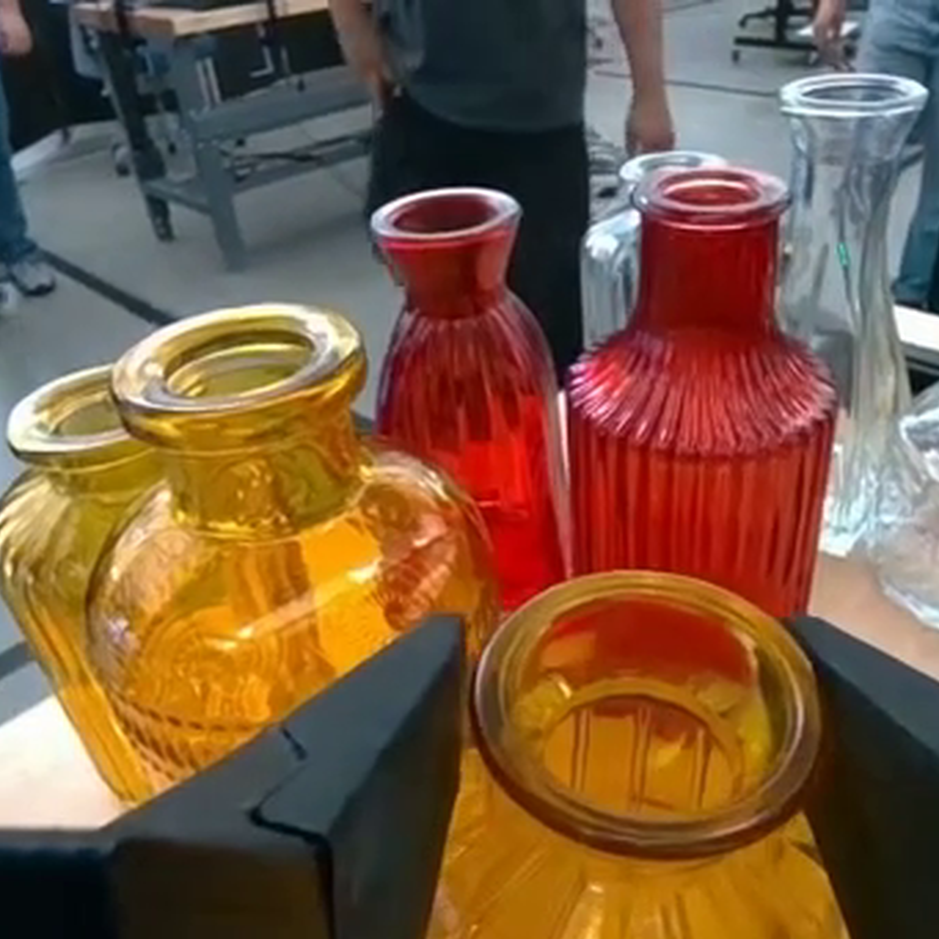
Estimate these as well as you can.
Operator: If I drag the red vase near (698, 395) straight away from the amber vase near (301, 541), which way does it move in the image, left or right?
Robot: right
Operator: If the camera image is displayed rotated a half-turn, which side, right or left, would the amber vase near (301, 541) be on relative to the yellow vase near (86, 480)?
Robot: left
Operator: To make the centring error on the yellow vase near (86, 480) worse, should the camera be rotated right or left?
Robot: right
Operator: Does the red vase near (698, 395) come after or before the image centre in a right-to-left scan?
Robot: before
